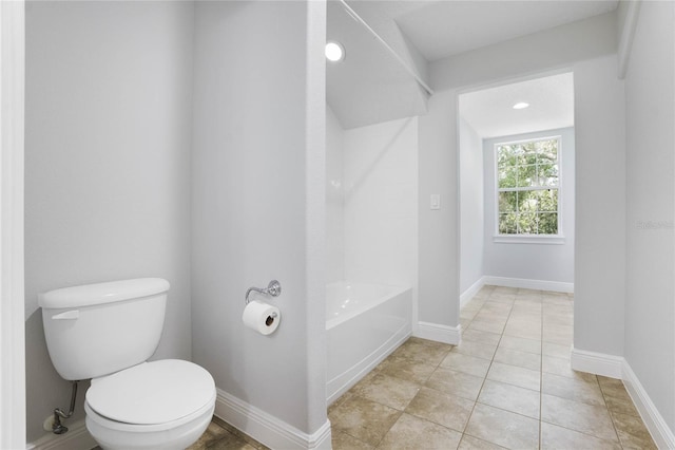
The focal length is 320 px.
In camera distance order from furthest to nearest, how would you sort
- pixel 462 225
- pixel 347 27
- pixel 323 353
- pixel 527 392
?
pixel 462 225, pixel 347 27, pixel 527 392, pixel 323 353

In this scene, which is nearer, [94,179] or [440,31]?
[94,179]

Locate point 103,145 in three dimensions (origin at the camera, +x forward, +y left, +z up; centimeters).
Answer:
(146, 107, 36)

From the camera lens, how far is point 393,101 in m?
2.71

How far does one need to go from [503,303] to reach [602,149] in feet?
7.71

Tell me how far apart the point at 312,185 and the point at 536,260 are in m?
4.52

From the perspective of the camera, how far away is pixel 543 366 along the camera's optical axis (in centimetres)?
224

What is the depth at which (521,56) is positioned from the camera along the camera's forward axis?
2377mm

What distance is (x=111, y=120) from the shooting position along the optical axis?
1487mm

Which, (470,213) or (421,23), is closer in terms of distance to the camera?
(421,23)

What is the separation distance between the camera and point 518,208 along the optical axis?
4871 mm

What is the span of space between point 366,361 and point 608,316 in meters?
1.59

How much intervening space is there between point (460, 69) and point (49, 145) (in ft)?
8.88

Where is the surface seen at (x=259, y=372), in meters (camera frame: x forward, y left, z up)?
(1.49, 0.36, -0.68)

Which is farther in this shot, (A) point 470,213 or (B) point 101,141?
(A) point 470,213

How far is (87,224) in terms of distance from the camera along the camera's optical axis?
141 centimetres

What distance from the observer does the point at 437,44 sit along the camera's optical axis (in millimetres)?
2516

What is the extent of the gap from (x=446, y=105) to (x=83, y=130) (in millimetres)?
2438

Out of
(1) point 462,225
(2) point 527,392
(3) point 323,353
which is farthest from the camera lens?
(1) point 462,225

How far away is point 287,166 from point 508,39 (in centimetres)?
216

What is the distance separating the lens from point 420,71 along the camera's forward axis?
2.62 metres

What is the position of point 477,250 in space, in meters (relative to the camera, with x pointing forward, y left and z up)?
(4.67, -2.04, -0.38)

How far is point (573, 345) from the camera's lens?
2211 mm
